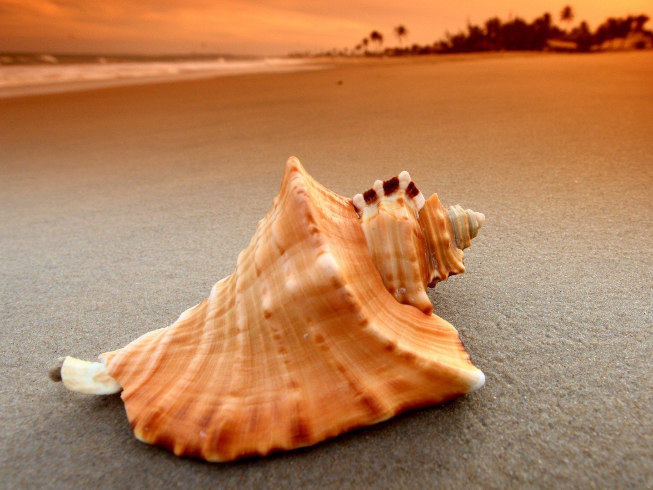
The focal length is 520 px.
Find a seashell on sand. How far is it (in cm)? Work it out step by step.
Position in the image: (300, 332)
Opposite edges: (128, 419), (481, 223)
Apparent size = √((481 - 128)² + (419 - 223)²) = 404 px
Physical size ≈ 12.0 cm
Depth = focal length · physical size / apparent size = 520 · 12.0 / 404 = 15.4 cm
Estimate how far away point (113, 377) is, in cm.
16.1
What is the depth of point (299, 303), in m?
0.154
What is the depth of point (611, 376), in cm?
16.7
